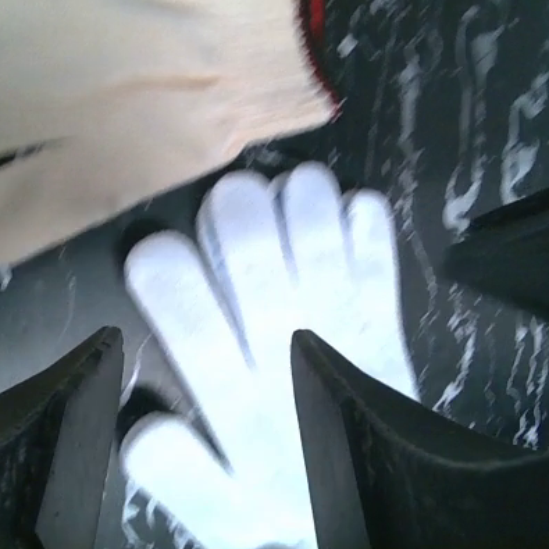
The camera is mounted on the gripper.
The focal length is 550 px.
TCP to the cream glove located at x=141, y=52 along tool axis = 10 centimetres.
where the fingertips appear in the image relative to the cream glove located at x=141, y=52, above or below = Below.
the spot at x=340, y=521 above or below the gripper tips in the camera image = Below.
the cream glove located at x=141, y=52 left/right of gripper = Left.
